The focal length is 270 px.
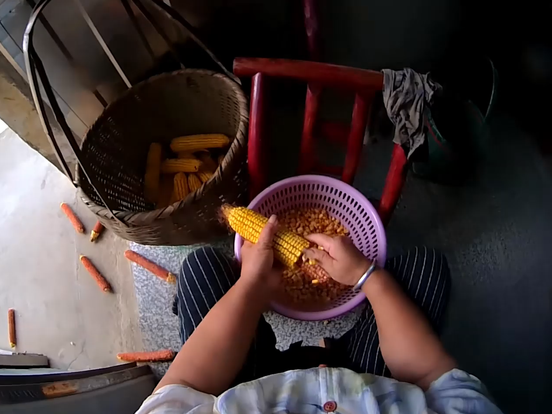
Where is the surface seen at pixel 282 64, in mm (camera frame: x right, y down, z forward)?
(18, -248, 425)

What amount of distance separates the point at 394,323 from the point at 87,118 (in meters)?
0.971

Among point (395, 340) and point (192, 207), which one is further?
point (192, 207)

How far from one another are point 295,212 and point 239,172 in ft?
0.525

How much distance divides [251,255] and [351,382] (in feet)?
0.788

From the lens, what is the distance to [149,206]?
0.894 meters

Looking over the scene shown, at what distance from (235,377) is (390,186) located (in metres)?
0.439

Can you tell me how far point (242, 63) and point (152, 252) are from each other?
0.718m

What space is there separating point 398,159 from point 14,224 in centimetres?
168.0

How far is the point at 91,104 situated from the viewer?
0.673 m

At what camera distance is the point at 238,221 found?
46.0cm

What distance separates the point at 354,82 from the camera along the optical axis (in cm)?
42.2

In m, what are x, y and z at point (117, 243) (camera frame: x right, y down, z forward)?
(-0.607, 0.151, 0.909)

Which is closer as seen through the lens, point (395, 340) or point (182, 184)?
point (395, 340)

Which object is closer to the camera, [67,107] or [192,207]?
[192,207]

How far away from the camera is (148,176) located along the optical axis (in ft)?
2.834

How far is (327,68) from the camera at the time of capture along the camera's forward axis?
42.0 cm

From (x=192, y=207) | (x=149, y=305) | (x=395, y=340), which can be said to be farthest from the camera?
(x=149, y=305)

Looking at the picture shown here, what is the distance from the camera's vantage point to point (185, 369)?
28.6 cm

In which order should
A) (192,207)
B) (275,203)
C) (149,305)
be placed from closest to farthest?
(192,207) → (275,203) → (149,305)

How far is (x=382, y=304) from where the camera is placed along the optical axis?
13.73 inches

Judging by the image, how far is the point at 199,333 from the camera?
33.3 centimetres

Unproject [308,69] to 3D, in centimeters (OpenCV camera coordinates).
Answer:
(6.4, -23.6, 42.2)
